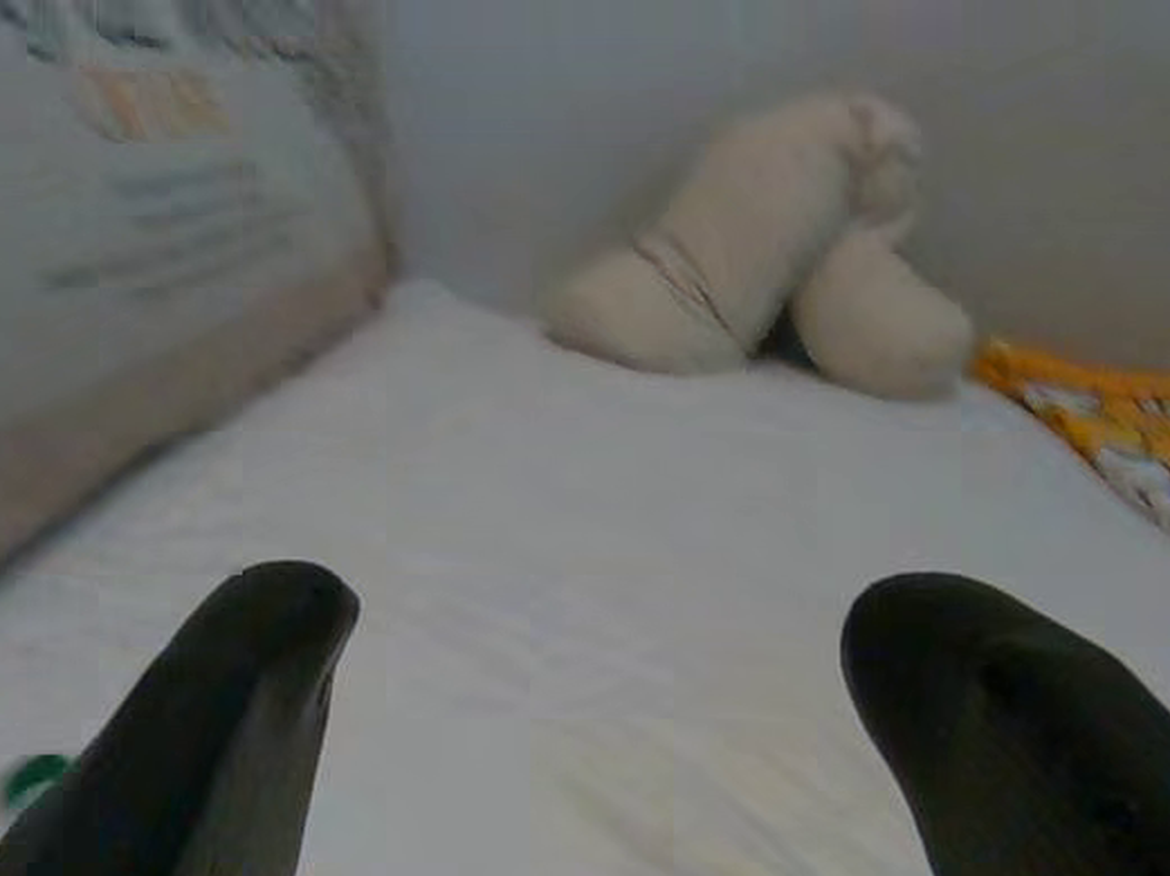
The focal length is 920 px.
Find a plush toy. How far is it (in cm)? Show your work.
Pixel: (791, 214)
Opposite edges: (758, 346), (784, 109)
Span in pixels = sqrt((784 - 758)^2 + (346 - 109)^2) = 238 px
Real span: about 24.7 cm
Depth = focal length * real span / span in pixels = 920 * 24.7 / 238 = 95.5 cm
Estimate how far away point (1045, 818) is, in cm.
7.0
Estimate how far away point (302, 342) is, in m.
0.854
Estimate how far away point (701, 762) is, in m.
0.423
